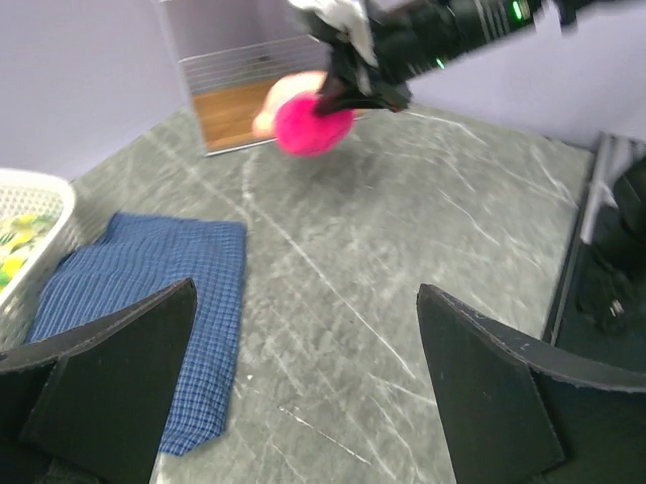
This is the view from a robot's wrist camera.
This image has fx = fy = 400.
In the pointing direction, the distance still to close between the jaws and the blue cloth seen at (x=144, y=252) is 21.2 cm.
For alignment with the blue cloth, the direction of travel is left.
